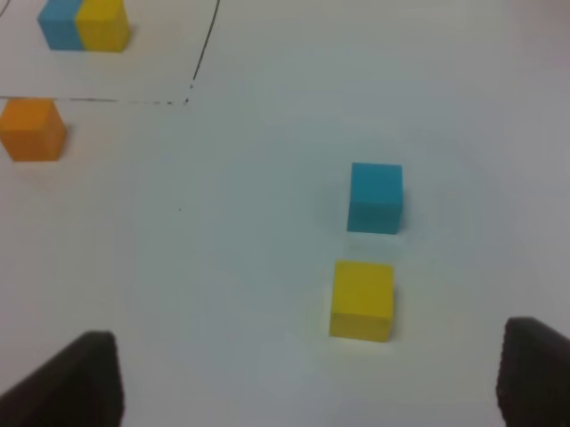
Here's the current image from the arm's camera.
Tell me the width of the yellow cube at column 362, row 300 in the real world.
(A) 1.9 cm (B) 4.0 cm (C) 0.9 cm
(B) 4.0 cm
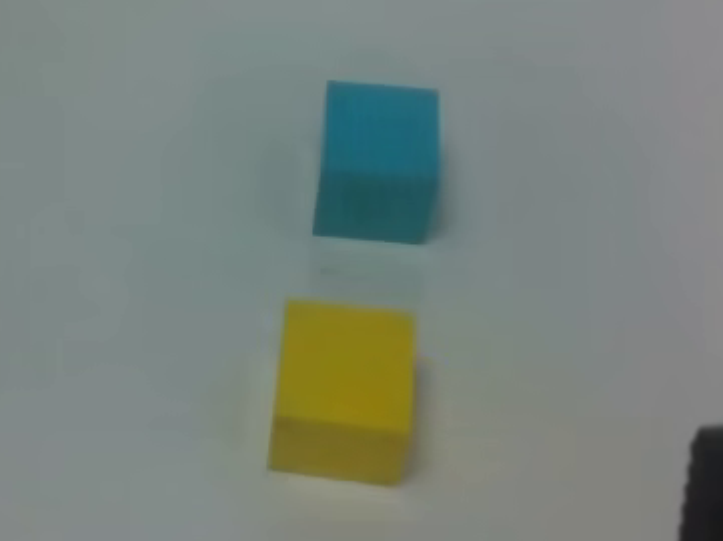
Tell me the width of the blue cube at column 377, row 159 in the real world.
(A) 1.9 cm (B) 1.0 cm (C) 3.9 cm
(C) 3.9 cm
